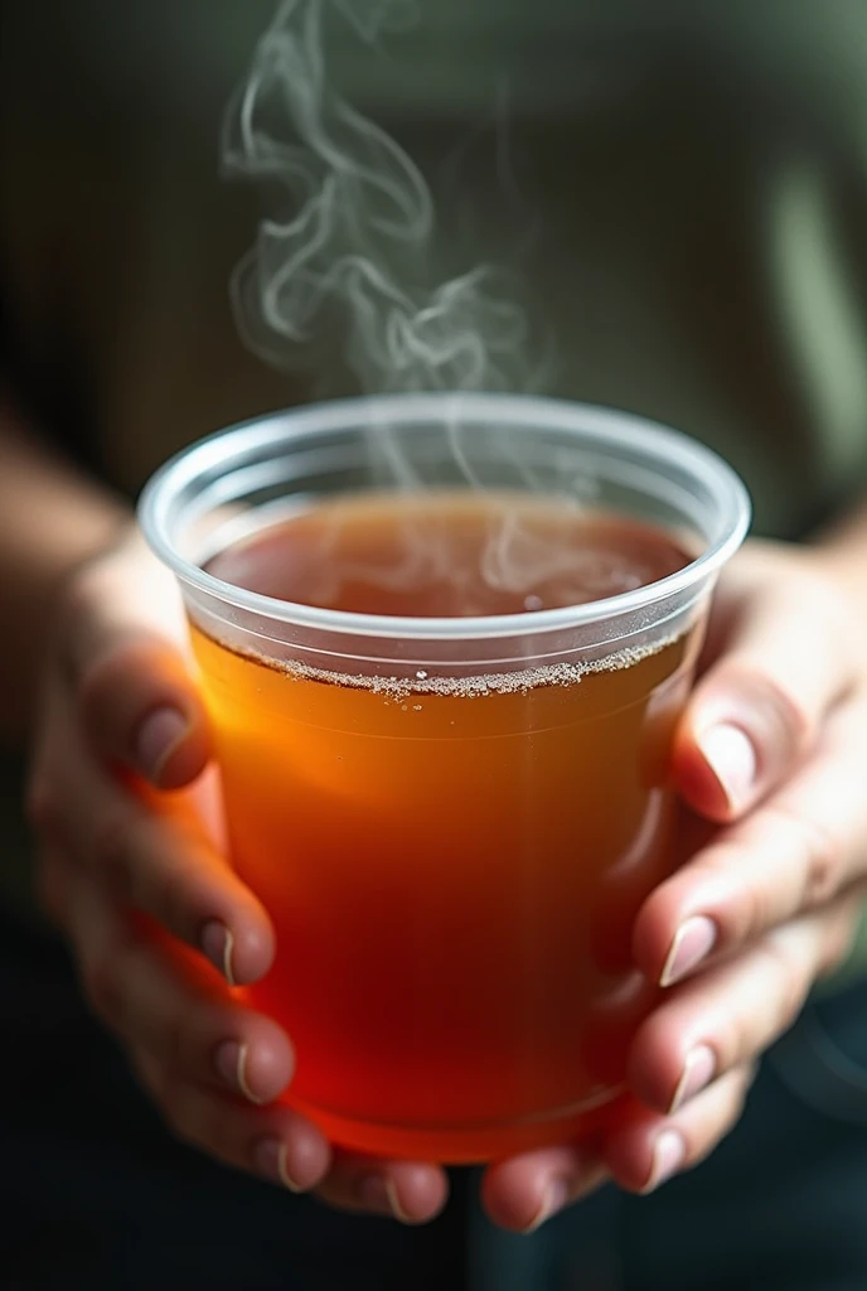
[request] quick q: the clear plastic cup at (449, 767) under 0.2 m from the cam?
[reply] nope
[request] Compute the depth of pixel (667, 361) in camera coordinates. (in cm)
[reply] 44.4 cm
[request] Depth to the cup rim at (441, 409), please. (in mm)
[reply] 380 mm
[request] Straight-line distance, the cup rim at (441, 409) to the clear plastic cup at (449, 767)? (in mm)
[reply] 90 mm
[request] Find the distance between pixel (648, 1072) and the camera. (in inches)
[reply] 13.4 in
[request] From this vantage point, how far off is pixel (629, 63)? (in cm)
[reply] 41.1 cm
